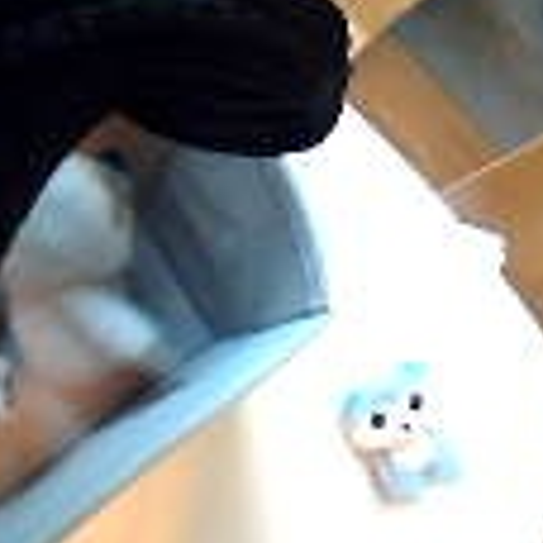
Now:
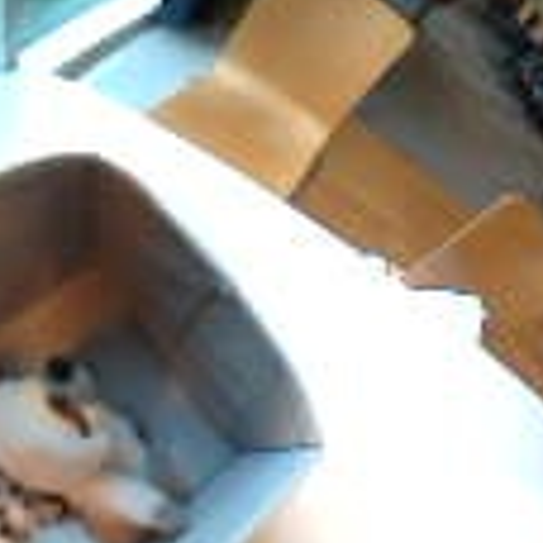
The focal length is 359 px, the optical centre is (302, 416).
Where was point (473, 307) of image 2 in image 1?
[494, 240]
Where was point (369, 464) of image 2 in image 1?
[370, 376]
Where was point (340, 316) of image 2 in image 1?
[360, 203]
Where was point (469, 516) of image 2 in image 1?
[467, 455]
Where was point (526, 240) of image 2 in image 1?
out of view
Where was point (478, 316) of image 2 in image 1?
[498, 255]
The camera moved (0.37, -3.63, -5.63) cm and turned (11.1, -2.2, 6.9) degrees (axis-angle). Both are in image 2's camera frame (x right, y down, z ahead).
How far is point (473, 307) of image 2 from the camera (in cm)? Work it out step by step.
Same point in image 1: (494, 240)
Lens distortion: too large to triangulate
Depth by eye ≈ 90.7 cm
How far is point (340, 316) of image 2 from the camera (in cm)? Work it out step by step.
Same point in image 1: (360, 203)
Lens distortion: too large to triangulate
Depth by eye ≈ 42.1 cm
